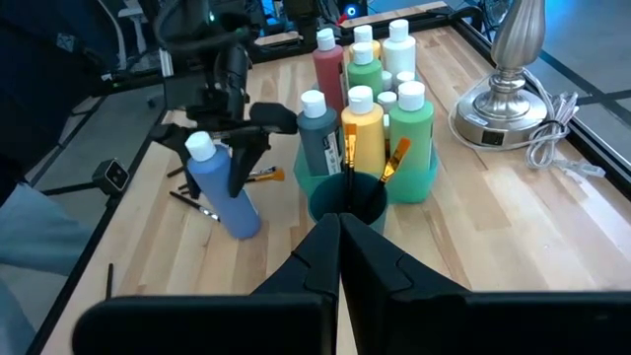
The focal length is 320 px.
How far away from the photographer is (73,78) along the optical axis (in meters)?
2.885

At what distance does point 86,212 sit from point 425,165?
7.026 feet

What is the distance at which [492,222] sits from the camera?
0.394 meters

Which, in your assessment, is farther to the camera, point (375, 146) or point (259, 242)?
point (259, 242)

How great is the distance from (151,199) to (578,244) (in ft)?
1.986

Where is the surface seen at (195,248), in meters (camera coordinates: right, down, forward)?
(-0.167, 0.104, 0.451)

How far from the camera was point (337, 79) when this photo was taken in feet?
1.723

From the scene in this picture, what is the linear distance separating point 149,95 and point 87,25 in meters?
0.702

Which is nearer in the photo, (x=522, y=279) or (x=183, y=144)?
(x=522, y=279)

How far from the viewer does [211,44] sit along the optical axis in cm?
35.5

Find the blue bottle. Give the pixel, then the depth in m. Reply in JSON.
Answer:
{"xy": [222, 192], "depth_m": 0.377}

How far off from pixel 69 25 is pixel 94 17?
0.197 meters

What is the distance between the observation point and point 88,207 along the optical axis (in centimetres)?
192.7

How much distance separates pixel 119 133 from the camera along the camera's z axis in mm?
2513

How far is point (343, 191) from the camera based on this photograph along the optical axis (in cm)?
35.4

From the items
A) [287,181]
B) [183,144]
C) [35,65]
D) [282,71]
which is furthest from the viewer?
[35,65]

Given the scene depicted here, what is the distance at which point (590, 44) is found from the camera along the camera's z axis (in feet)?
7.083

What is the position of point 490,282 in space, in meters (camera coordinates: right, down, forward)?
(0.191, 0.116, 0.343)
